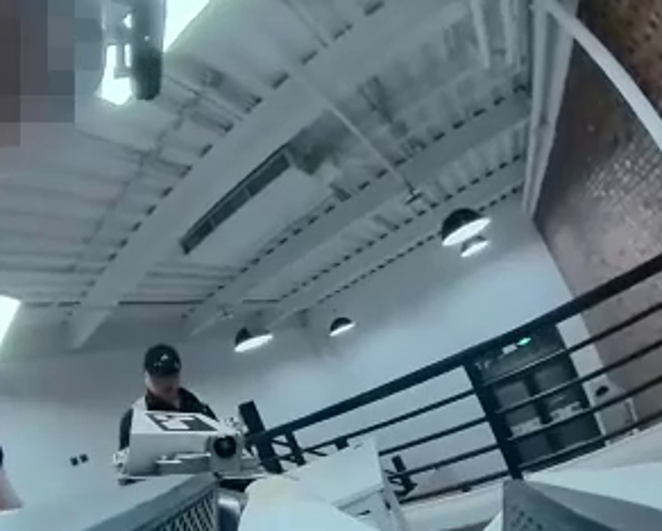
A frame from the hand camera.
The z-distance from the camera to point [429, 80] is 2.40 m.
Along the camera's viewing axis, point [497, 525] is 0.44 m out.
The z-distance from the camera to point [162, 268] is 3.35 m.
